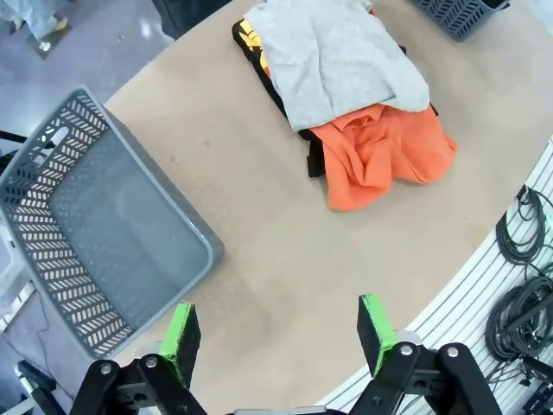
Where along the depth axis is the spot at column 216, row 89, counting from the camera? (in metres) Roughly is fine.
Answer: ~0.46 m
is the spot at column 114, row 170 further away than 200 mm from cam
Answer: yes
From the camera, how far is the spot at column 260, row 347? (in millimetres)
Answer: ~427 mm
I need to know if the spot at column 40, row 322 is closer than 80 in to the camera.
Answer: yes
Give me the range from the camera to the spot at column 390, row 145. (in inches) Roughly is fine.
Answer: ~15 in
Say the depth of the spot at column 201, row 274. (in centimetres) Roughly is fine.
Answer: ~31 cm
